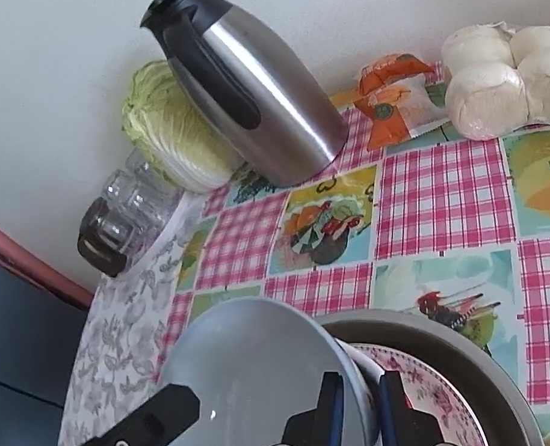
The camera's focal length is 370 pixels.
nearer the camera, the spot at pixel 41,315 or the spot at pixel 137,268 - The spot at pixel 137,268.
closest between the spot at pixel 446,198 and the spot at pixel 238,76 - The spot at pixel 446,198.
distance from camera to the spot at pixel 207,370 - 15.5 cm.
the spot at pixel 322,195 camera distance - 41.2 cm.
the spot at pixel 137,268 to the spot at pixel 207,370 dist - 50.2 cm.
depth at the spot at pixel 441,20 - 41.5 cm.
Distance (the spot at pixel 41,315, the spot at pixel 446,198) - 154.2 cm.
